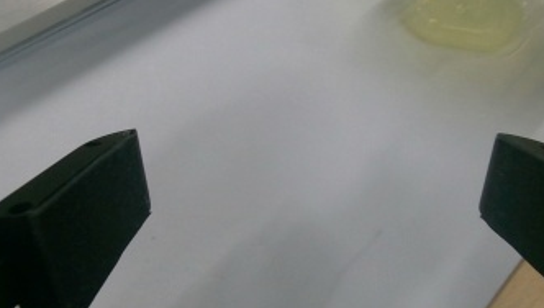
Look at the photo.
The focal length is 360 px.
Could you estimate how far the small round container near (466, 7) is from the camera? 0.206 m
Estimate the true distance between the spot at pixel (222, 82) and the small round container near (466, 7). 0.152 m
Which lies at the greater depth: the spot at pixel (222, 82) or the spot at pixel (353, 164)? the spot at pixel (222, 82)
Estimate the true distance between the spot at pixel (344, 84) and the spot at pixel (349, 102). 0.012 m
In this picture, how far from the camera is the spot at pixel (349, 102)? 0.175 m
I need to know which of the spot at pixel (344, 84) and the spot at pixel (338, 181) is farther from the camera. the spot at pixel (344, 84)
